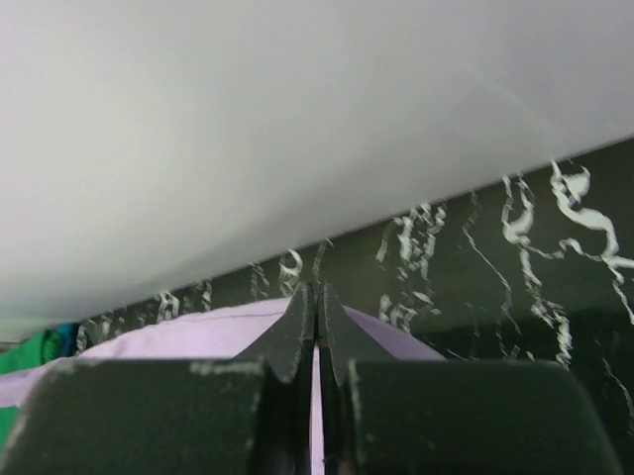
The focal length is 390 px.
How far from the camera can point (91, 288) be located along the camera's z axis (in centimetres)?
48.8

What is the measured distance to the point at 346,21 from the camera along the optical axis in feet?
0.54

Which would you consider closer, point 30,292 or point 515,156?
point 515,156

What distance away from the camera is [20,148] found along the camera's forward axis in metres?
0.23

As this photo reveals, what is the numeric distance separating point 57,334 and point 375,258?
1.932ft

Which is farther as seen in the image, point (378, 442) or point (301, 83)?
point (301, 83)

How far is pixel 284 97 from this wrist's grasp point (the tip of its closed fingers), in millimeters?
112

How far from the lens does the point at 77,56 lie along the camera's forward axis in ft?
0.56

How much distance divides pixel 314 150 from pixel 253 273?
0.22 metres

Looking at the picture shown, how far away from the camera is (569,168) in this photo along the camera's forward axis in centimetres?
27.4

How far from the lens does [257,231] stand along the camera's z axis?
36.2 centimetres

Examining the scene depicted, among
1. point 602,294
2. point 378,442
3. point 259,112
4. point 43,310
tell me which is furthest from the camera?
point 43,310

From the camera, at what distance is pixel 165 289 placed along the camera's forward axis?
1.700ft

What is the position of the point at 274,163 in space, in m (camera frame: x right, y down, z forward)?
(-0.031, -0.053, 0.262)

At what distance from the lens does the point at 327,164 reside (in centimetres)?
26.8

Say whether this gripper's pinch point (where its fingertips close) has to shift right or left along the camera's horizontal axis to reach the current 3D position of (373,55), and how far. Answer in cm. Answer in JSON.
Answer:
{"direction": "right", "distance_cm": 2.7}

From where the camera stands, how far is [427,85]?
0.20 metres

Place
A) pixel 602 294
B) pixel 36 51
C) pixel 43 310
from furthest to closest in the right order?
pixel 43 310, pixel 602 294, pixel 36 51

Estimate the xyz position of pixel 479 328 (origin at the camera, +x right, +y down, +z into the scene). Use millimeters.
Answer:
(115, 63, 281)

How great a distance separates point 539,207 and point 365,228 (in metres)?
0.14

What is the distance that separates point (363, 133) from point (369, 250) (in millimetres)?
138

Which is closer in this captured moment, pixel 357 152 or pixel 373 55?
pixel 373 55

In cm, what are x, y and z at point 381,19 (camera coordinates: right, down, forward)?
(2.6, -9.6, 16.5)

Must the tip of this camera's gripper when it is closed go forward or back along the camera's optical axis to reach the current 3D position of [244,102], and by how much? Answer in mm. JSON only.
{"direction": "forward", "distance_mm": 57}

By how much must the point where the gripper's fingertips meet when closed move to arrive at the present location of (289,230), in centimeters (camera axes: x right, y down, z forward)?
(-2.8, -3.0, 21.6)

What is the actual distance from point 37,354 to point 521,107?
0.76m

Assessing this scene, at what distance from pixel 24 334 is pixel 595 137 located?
0.92m
